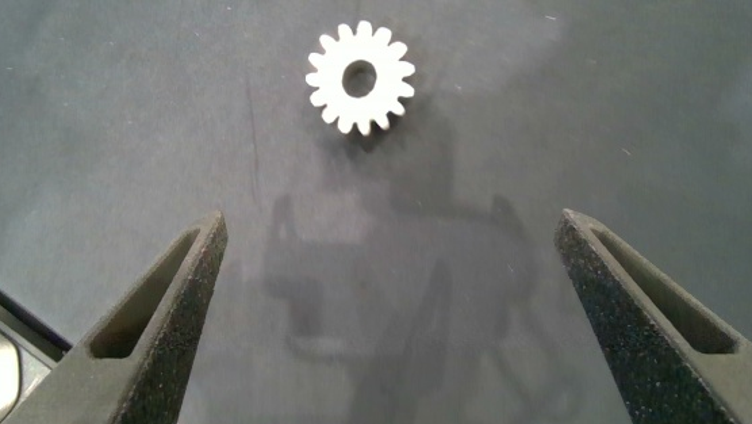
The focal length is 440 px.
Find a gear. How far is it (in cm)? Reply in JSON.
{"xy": [361, 52], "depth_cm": 16.8}
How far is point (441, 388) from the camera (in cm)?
22.6
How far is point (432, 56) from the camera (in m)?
0.19
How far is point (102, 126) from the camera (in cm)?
21.2
